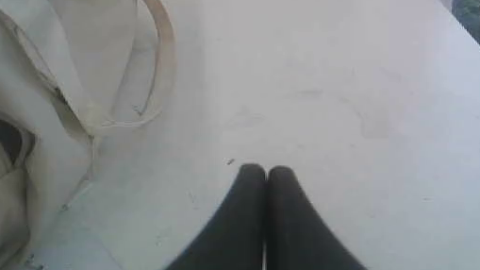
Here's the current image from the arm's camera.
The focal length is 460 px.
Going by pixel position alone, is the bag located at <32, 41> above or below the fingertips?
above

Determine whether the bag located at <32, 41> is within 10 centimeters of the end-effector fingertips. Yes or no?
no

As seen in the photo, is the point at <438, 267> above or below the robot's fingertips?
below

